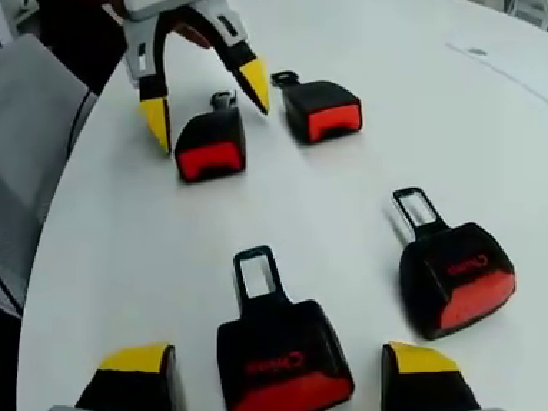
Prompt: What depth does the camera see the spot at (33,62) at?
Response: 34.7 centimeters

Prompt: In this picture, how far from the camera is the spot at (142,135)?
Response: 31.2 centimeters

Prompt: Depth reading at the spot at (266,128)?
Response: 27.1 centimeters

